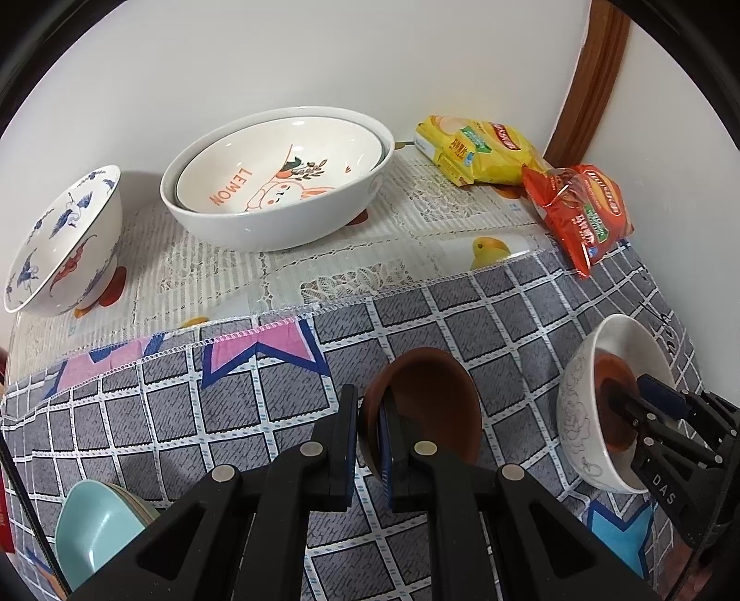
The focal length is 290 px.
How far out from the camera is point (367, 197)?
0.615 ft

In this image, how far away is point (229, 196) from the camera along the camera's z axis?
9.10 inches

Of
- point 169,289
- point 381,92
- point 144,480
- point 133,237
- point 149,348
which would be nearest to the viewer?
point 144,480

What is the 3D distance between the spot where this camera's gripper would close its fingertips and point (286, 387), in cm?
5.6

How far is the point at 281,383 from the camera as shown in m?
0.163

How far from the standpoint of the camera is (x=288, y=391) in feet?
0.531

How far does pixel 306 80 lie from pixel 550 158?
493 millimetres

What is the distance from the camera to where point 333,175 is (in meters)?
0.249

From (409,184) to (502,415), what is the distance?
237 mm

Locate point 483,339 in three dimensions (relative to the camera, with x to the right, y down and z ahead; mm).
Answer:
(82, 12, 185)

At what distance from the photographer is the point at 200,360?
158mm

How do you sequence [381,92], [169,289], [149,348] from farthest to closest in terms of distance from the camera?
[381,92], [169,289], [149,348]

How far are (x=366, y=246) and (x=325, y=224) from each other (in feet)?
0.142

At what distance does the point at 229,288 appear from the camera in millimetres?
199

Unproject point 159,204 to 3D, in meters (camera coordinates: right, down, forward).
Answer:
(-0.243, -0.139, 0.252)

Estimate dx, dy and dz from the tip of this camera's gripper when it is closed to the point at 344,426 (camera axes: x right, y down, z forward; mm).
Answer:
(-6, 0, -40)

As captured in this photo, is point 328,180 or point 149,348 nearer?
point 149,348

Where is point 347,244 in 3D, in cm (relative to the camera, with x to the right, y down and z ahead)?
(-1.4, -6.1, 22.0)

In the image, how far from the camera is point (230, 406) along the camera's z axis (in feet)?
0.501

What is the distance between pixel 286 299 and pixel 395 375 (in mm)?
101

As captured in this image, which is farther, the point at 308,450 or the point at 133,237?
the point at 133,237

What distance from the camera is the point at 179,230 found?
23.0 centimetres

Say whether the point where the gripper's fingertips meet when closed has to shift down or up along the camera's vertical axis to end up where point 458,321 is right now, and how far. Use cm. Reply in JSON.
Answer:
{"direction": "up", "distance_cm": 3.5}

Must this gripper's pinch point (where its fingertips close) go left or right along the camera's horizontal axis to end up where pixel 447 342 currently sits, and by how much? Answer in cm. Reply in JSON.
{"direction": "right", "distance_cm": 5.5}

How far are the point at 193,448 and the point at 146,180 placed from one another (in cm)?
30.2

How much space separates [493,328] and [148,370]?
9.50 inches

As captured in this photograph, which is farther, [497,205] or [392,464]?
[497,205]
